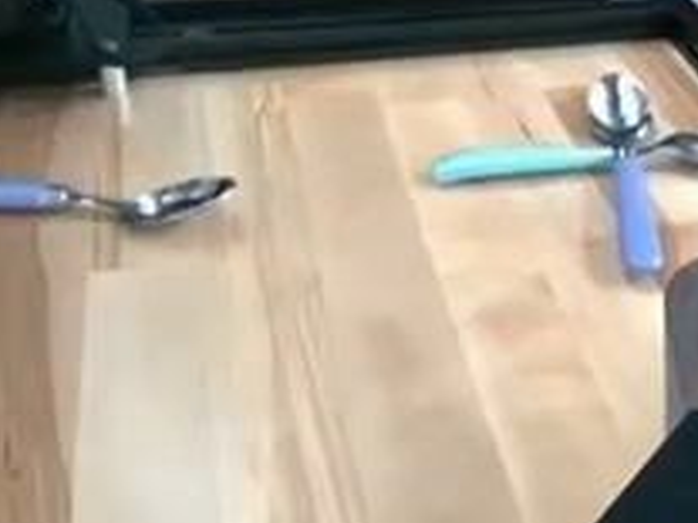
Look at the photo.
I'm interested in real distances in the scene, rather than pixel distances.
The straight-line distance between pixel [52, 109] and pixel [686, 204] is 0.317 meters.
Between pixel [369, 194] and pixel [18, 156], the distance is 0.164 meters.
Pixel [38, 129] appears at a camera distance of 0.581 meters.
